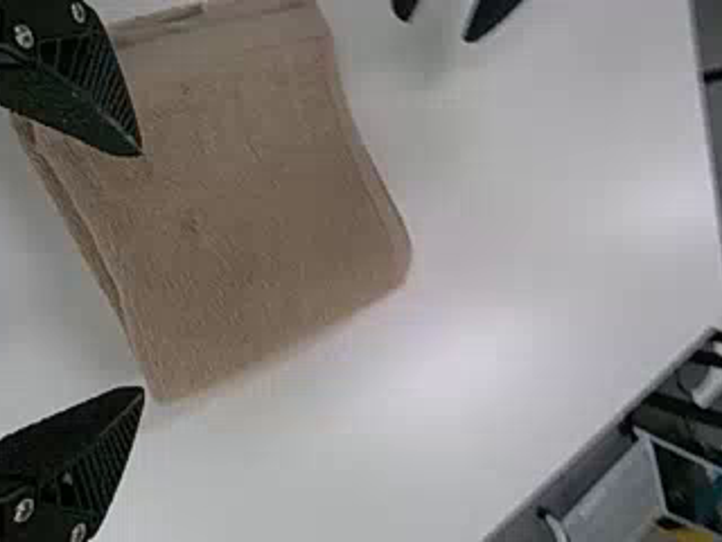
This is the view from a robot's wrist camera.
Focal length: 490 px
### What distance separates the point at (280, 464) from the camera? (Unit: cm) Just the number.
33.8

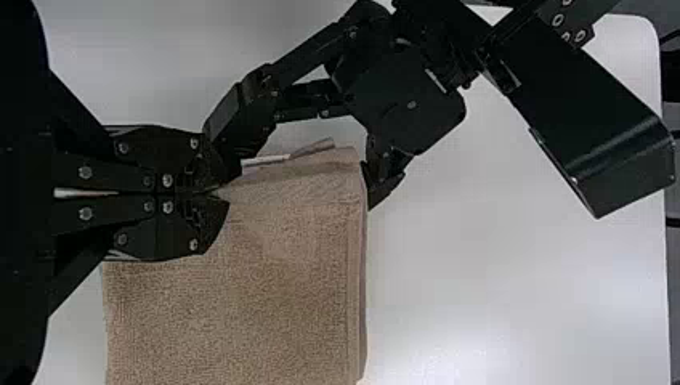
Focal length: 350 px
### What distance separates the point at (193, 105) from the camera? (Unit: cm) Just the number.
27.5

